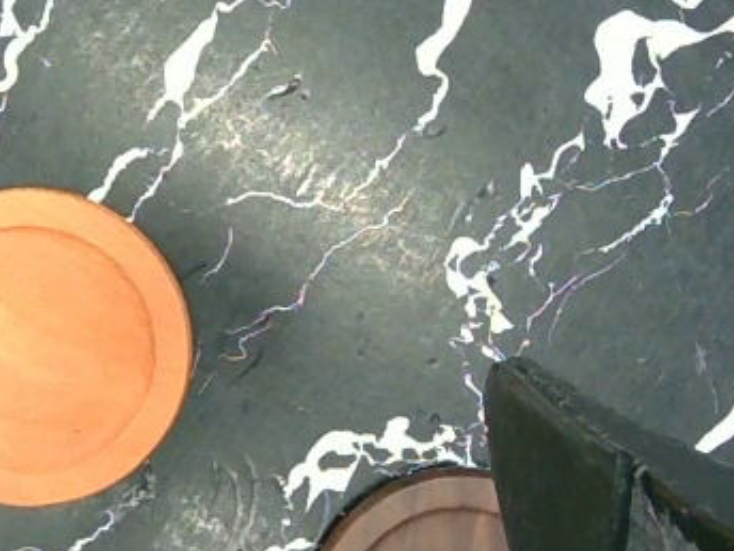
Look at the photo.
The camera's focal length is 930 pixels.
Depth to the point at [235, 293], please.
26.8 centimetres
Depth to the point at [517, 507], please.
13.5 centimetres
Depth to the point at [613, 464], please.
10.0 centimetres
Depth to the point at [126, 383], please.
25.8 centimetres
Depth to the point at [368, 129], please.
27.1 centimetres
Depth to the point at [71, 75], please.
25.3 centimetres
